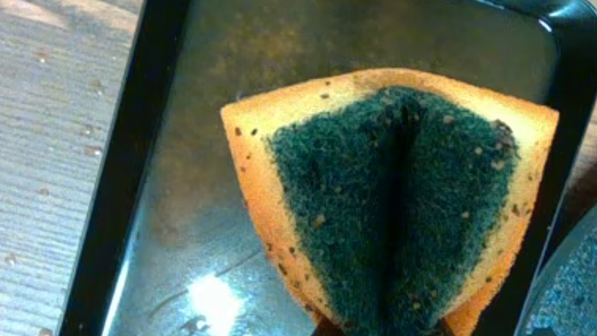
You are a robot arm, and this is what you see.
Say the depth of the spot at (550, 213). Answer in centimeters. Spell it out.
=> twenty-one centimetres
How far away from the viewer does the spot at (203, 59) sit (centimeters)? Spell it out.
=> twenty-four centimetres
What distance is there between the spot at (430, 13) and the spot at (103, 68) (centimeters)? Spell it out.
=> fifteen centimetres
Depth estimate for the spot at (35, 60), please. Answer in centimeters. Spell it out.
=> twenty-five centimetres
